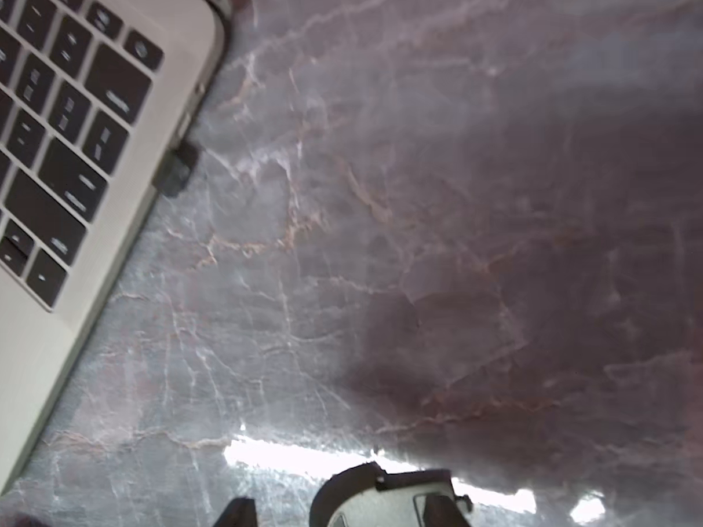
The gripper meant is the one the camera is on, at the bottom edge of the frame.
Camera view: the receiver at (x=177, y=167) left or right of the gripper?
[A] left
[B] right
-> A
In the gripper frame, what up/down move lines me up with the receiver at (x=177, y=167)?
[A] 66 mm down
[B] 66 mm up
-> B
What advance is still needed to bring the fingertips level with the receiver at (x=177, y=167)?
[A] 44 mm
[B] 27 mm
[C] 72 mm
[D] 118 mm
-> C
